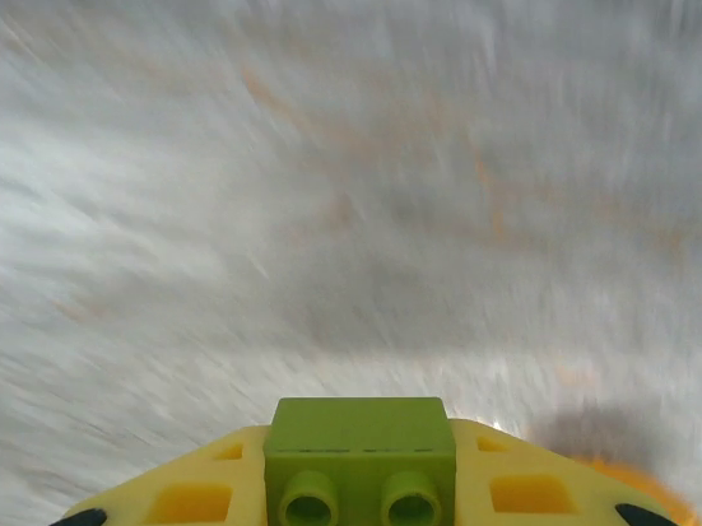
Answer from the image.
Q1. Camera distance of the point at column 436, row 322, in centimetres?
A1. 15.1 cm

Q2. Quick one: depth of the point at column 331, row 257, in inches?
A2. 6.0 in

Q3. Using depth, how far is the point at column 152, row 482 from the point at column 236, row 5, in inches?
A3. 5.2 in

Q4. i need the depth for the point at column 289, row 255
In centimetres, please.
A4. 15.2 cm

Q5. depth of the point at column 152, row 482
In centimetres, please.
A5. 7.0 cm

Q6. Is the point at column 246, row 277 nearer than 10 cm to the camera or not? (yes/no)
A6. no

